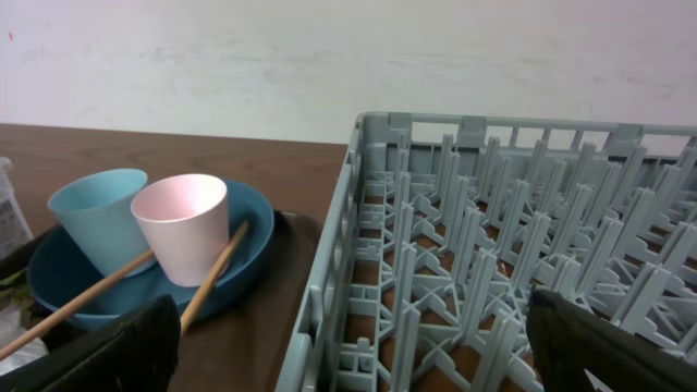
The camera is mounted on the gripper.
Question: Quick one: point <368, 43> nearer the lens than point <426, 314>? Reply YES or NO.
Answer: NO

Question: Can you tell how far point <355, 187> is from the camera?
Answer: About 365 millimeters

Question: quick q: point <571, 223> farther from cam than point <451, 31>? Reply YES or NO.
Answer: NO

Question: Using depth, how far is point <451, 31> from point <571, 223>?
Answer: About 326 millimeters

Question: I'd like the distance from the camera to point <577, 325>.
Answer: About 74 millimeters

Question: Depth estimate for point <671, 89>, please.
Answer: About 515 millimeters

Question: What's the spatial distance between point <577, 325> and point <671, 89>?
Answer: About 643 millimeters

